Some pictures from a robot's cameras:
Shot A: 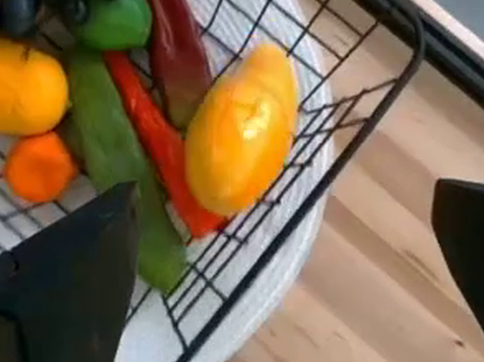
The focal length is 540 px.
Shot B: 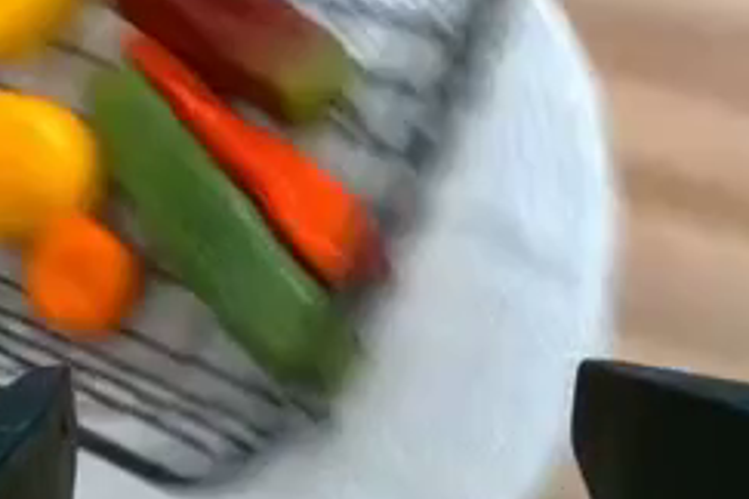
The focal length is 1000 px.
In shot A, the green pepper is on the left.
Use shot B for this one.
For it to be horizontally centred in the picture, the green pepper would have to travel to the right.
